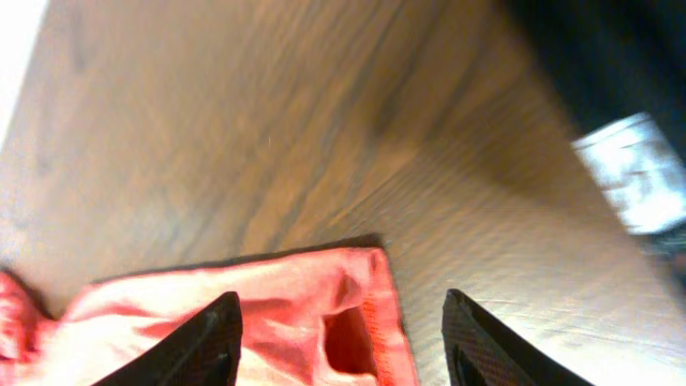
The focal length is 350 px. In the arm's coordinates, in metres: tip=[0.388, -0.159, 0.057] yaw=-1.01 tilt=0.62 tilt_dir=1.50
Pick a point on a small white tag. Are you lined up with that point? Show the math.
Small white tag: pixel (625, 151)
Going straight down, the gripper lands at: (420, 257)
Gap right in the image ≈ 0.071 m
Gap up in the image ≈ 0.047 m
Image right, in the arm's axes = (cos(yaw), sin(yaw)) = (cos(-1.01), sin(-1.01)) = (0.532, -0.847)
Image up, in the arm's axes = (-sin(yaw), cos(yaw)) = (0.847, 0.532)
Move = gap right × image right + gap up × image up = 0.071 × (0.532, -0.847) + 0.047 × (0.847, 0.532) = (0.078, -0.035) m
Target = tip + move = (0.388, -0.159) + (0.078, -0.035) = (0.466, -0.194) m
Length of the move = √(0.078² + (-0.035)²) = 0.085 m
Lined up (within 0.02 m)? 0.085 ≥ 0.02, so no
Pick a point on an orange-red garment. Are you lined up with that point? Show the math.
Orange-red garment: pixel (317, 295)
Going straight down, the gripper lands at: (420, 257)
Gap right in the image ≈ -0.056 m
Gap up in the image ≈ -0.029 m
Image right, in the arm's axes = (cos(yaw), sin(yaw)) = (cos(-1.01), sin(-1.01)) = (0.532, -0.847)
Image up, in the arm's axes = (-sin(yaw), cos(yaw)) = (0.847, 0.532)
Move = gap right × image right + gap up × image up = -0.056 × (0.532, -0.847) + (-0.029) × (0.847, 0.532) = (-0.054, 0.032) m
Target = tip + move = (0.388, -0.159) + (-0.054, 0.032) = (0.334, -0.127) m
Length of the move = √((-0.054)² + 0.032²) = 0.063 m
Lined up (within 0.02 m)? 0.063 ≥ 0.02, so no
